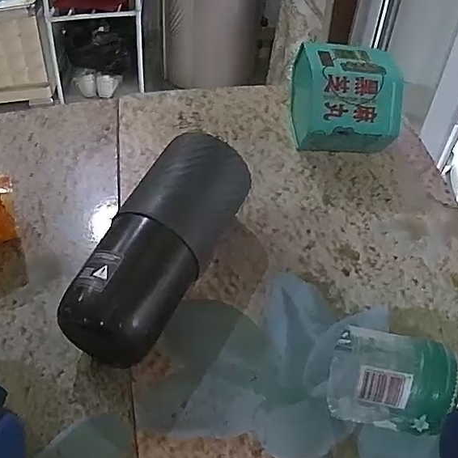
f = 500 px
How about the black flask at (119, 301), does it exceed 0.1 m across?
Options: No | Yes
No
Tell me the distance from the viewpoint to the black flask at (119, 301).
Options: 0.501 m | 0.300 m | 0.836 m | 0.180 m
0.300 m
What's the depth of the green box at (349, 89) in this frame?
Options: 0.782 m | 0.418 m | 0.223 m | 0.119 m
0.418 m
